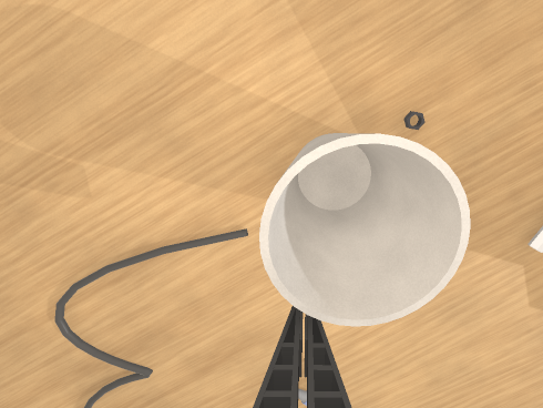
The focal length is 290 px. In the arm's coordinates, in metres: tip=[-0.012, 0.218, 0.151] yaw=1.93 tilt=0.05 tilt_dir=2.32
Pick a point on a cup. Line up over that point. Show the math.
Cup: at (364, 228)
Spot straight below the gripper: (300, 238)
Gap right in the image ≈ 0.032 m
Gap up in the image ≈ 0.021 m
Image right, in the arm's axes = (cos(yaw), sin(yaw)) = (cos(1.93), sin(1.93)) = (-0.352, 0.936)
Image up, in the arm's axes = (-sin(yaw), cos(yaw)) = (-0.936, -0.352)
Move = gap right × image right + gap up × image up = 0.032 × (-0.352, 0.936) + 0.021 × (-0.936, -0.352) = (-0.031, 0.023) m
New position = tip + move = (-0.012, 0.218) + (-0.031, 0.023) = (-0.043, 0.241) m
Length of the move = √((-0.031)² + 0.023²) = 0.039 m
Lined up to begin with (within 0.02 m)? 0.039 ≥ 0.02, so no
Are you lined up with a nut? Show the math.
Nut: at (419, 120)
Spot straight below the gripper: (300, 238)
Gap right in the image ≈ 0.068 m
Gap up in the image ≈ 0.077 m
Image right, in the arm's axes = (cos(yaw), sin(yaw)) = (cos(1.93), sin(1.93)) = (-0.352, 0.936)
Image up, in the arm's axes = (-sin(yaw), cos(yaw)) = (-0.936, -0.352)
Move = gap right × image right + gap up × image up = 0.068 × (-0.352, 0.936) + 0.077 × (-0.936, -0.352) = (-0.096, 0.037) m
New position = tip + move = (-0.012, 0.218) + (-0.096, 0.037) = (-0.108, 0.255) m
Length of the move = √((-0.096)² + 0.037²) = 0.103 m
Lined up (within 0.02 m)? 0.103 ≥ 0.02, so no
